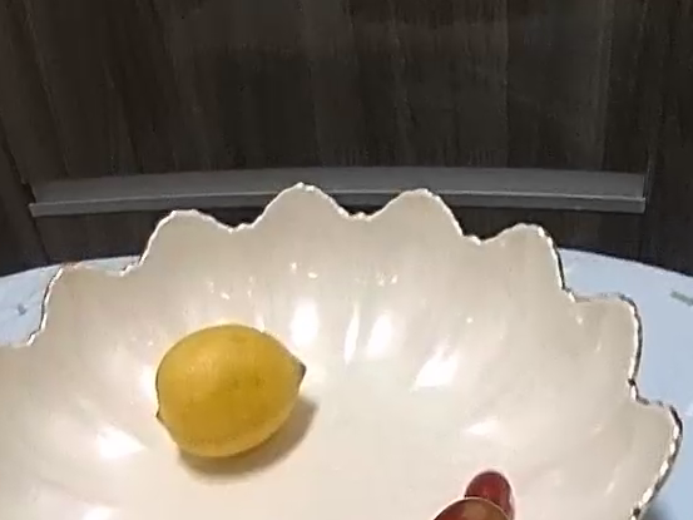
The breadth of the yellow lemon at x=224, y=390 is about 59 mm.
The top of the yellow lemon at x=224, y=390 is 66 mm above the table.
